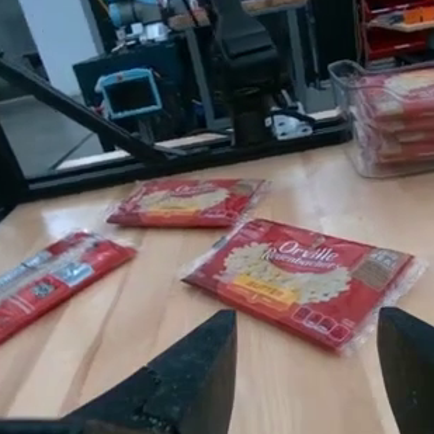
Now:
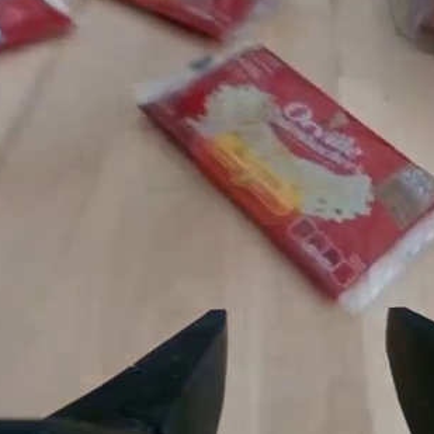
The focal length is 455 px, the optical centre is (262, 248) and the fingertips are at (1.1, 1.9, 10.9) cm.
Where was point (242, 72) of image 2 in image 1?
[245, 237]
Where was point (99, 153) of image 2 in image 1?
[160, 314]
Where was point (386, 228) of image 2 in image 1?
[366, 294]
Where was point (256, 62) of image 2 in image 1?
[254, 228]
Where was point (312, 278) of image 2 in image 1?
[315, 343]
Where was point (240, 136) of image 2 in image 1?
[250, 274]
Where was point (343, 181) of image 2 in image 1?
[327, 276]
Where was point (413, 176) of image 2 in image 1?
[379, 255]
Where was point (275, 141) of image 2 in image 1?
[275, 268]
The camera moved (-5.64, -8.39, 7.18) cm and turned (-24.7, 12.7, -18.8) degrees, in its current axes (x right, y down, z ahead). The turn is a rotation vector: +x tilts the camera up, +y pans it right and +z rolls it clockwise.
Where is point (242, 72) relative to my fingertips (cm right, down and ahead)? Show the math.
Same point in image 1: (245, 237)
Lens distortion: small
Corrected for the turn = (245, 237) rotated by (24.7, -12.7, 18.8) degrees = (175, 0)
Shift in y = 0 - 72 = -72 px
Pixels from centre = 0 - 248 = -248 px
Depth = (focal length * move down - pixels from centre * move ahead) / shift = (455 * (-8.39) - (-248) * 7.18) / (-72) = (-3817.45 - (-1780.64)) / (-72) = -2036.81 / (-72) = 28.3 cm
Right of the camera = (x - centre x) * depth / focal length = (242 - 262) * 28.3 / 455 = -1.2 cm
Down from the camera = (y - centre y) * depth / focal length = (72 - 248) * 28.3 / 455 = -10.9 cm
Offset = (right, down, depth) - fingertips = (-1.2, -10.9, 28.3) - (1.1, 1.9, 10.9) = (-2.3, -12.8, 17.4) cm
Is that point where the fingertips would close? no
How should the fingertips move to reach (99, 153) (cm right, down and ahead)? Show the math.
Same point in image 1: (160, 314)
Lens distortion: small
Corrected for the turn = (160, 314) rotated by (24.7, -12.7, 18.8) degrees = (55, 53)
Shift in y = 53 - 153 = -100 px
Pixels from centre = 53 - 248 = -195 px
Depth = (focal length * move down - pixels from centre * move ahead) / shift = (455 * (-8.39) - (-195) * 7.18) / (-100) = (-3817.45 - (-1400.1)) / (-100) = -2417.35 / (-100) = 24.2 cm
Right of the camera = (x - centre x) * depth / focal length = (99 - 262) * 24.2 / 455 = -8.7 cm
Down from the camera = (y - centre y) * depth / focal length = (153 - 248) * 24.2 / 455 = -5.1 cm
Offset = (right, down, depth) - fingertips = (-8.7, -5.1, 24.2) - (1.1, 1.9, 10.9) = (-9.8, -7.0, 13.3) cm
Is that point where the fingertips would close? no
